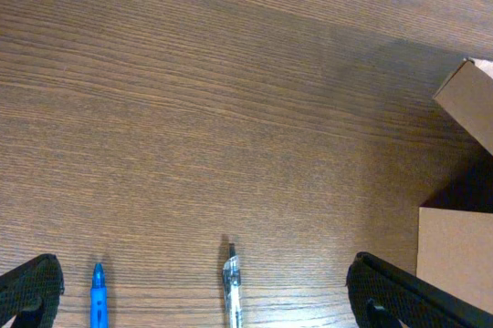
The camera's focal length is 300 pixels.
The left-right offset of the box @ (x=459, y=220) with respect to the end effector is 20.6 cm to the right.
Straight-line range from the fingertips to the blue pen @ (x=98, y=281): 15.3 cm.
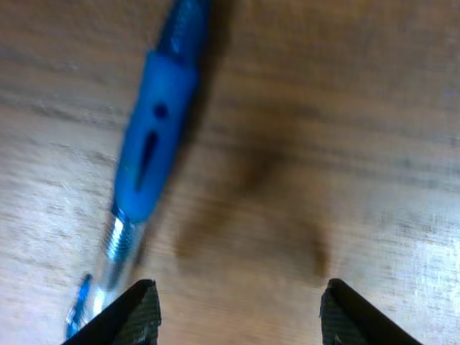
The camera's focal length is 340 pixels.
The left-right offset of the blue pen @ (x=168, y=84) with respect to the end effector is 1.6 cm to the left.
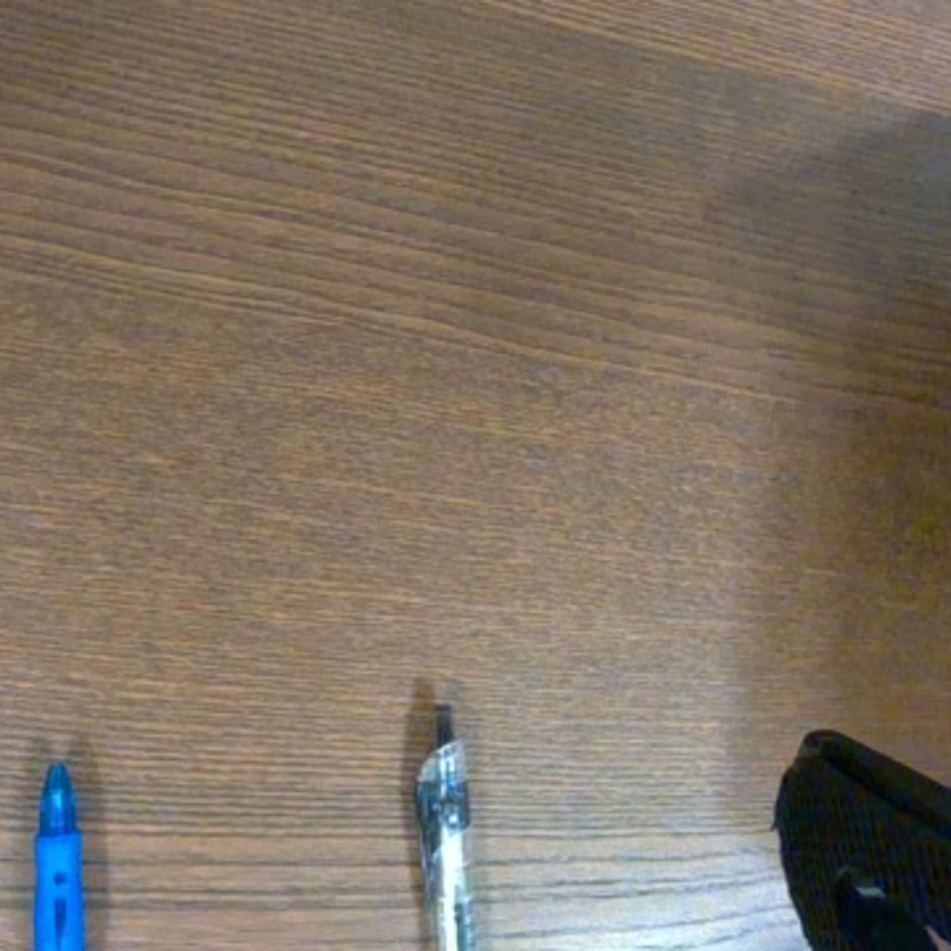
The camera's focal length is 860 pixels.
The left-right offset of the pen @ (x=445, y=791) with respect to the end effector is 1.9 cm to the right.
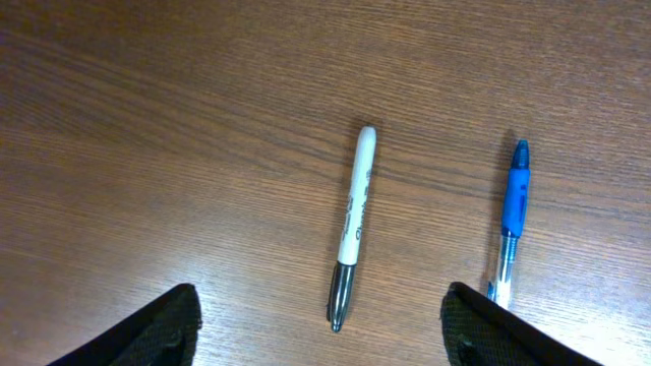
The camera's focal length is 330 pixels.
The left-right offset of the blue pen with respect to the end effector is 11.1 cm to the right.
